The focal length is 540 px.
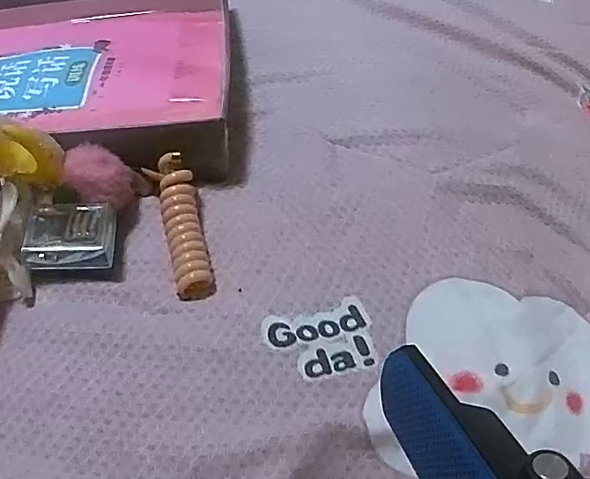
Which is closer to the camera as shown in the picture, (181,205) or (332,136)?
(181,205)

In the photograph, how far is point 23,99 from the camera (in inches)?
13.43

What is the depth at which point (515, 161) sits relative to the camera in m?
0.318

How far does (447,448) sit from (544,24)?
0.474 metres

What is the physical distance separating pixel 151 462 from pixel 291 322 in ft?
0.285

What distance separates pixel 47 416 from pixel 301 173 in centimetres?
18.3

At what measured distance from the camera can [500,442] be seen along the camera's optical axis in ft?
0.280

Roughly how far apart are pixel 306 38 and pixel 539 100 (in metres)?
0.189

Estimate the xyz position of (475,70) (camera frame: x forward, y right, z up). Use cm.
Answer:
(38.6, 14.4, 12.4)

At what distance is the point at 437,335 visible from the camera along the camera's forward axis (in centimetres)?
24.0

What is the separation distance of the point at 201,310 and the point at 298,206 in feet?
0.259

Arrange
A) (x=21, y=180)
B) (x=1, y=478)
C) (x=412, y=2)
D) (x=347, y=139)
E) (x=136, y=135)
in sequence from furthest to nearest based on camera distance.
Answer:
(x=412, y=2)
(x=347, y=139)
(x=136, y=135)
(x=21, y=180)
(x=1, y=478)

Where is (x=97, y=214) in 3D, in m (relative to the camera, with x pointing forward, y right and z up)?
(0.251, -0.096, 0.012)

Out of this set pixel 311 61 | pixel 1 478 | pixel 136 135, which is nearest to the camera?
pixel 1 478

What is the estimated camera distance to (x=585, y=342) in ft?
0.803

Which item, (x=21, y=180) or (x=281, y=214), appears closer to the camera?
(x=21, y=180)

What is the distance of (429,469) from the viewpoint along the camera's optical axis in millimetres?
100

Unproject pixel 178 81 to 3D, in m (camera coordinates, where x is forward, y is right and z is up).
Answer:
(0.361, -0.079, 0.111)

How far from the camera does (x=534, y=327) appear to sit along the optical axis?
0.805 feet

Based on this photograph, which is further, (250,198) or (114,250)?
(250,198)

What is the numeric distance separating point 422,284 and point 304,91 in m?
0.165

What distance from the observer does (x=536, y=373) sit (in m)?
0.230

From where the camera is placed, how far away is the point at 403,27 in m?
0.423
